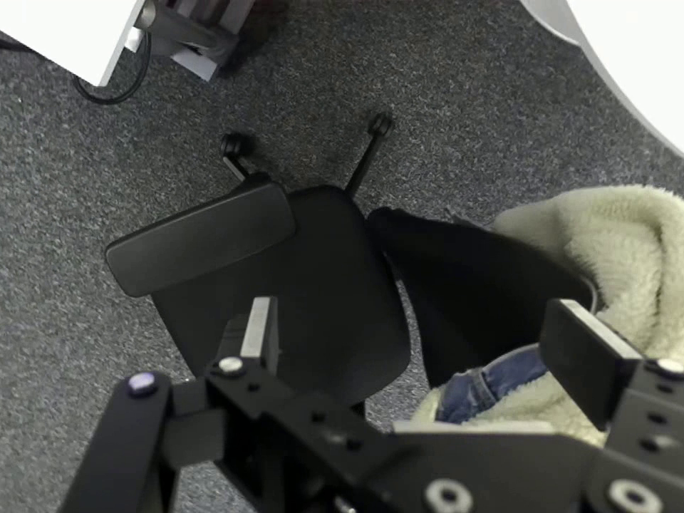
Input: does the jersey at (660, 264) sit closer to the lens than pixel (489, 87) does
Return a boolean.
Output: True
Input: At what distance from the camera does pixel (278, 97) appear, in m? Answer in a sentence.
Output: Pixel (278, 97) lies at roughly 1.23m from the camera.
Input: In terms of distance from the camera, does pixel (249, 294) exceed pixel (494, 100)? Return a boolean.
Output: False
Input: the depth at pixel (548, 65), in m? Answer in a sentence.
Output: Measured from the camera, pixel (548, 65) is 1.25m away.
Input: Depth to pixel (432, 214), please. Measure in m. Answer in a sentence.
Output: In camera coordinates, pixel (432, 214) has a depth of 1.37m.
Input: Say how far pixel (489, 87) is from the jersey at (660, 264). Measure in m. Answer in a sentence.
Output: The 3D distance between pixel (489, 87) and the jersey at (660, 264) comes to 0.99m.
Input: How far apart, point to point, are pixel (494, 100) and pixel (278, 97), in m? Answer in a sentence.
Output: Taking depth into account, pixel (494, 100) and pixel (278, 97) are 0.55m apart.
